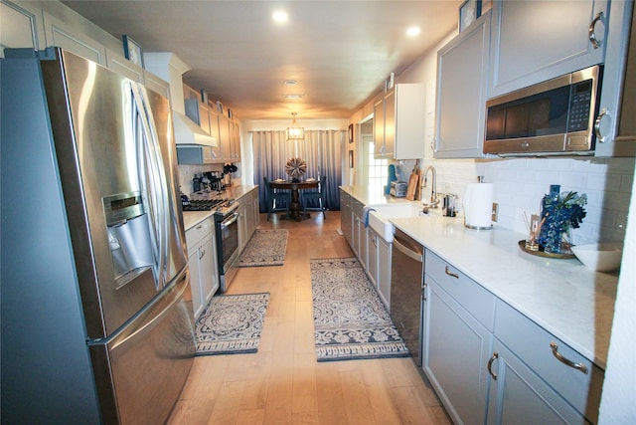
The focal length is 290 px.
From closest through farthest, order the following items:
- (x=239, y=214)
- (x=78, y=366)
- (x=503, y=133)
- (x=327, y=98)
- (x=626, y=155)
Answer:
(x=626, y=155) < (x=78, y=366) < (x=503, y=133) < (x=239, y=214) < (x=327, y=98)

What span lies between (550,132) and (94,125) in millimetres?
1707

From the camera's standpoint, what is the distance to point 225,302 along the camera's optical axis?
9.47 ft

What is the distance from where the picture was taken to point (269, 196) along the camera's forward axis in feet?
22.2

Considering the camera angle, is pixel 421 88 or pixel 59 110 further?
pixel 421 88

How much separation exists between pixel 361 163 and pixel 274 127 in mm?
2620

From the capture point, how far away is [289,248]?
181 inches

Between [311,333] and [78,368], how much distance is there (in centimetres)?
154

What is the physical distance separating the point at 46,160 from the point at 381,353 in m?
2.10

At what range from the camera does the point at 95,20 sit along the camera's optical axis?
6.98 ft

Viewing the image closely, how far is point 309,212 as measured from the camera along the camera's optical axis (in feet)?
24.8

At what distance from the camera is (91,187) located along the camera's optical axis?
1.07 metres

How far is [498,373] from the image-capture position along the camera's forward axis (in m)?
1.05

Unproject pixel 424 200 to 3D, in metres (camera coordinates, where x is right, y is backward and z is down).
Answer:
(1.14, -3.12, -0.13)

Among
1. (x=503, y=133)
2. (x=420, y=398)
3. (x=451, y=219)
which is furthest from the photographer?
(x=451, y=219)

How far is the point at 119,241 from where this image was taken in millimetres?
1208

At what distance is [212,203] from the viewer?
332 cm

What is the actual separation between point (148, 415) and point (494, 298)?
158cm

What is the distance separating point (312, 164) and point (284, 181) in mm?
1161

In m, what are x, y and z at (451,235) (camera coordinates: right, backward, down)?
(0.82, -1.80, 0.14)

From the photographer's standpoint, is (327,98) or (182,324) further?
(327,98)

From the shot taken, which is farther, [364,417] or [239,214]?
[239,214]

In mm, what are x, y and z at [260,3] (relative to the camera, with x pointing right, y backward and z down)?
(-381, -1957, -1392)
